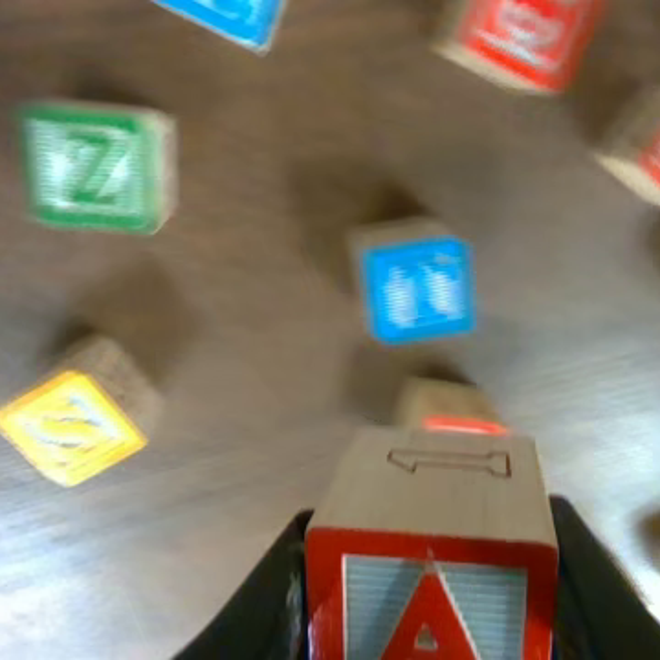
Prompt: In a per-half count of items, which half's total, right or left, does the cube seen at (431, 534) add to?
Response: right

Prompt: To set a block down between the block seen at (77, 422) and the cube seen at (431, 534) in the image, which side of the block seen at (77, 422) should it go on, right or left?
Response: right

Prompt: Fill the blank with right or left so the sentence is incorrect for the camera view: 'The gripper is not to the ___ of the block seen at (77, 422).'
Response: right

